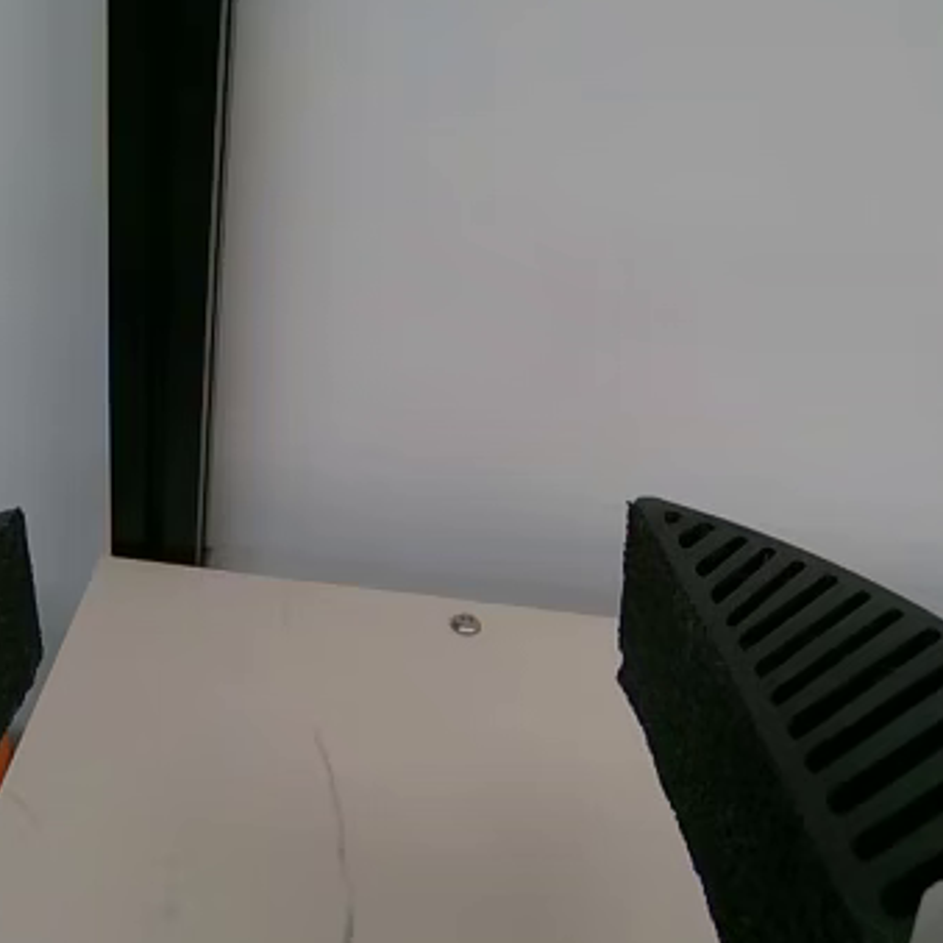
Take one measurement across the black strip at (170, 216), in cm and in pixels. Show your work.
Actual size: about 4.1 cm
Opposite edges: (109, 216), (215, 216)
Size in the image = 215 - 109 = 106 px
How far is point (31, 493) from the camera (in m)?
0.534
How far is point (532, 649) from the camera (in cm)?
48.9
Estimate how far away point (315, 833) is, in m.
0.388
